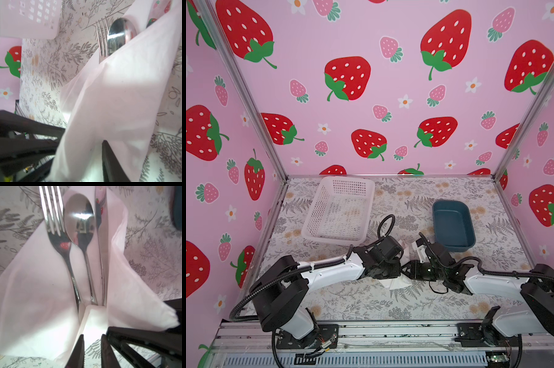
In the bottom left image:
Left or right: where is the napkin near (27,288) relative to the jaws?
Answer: Should be left.
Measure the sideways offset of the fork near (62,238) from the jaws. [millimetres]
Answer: Estimate: 33 mm to the left.
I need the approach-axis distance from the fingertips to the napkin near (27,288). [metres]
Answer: Around 0.032 m to go.
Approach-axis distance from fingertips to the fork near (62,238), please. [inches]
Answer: The fork near (62,238) is 2.4 in ahead.
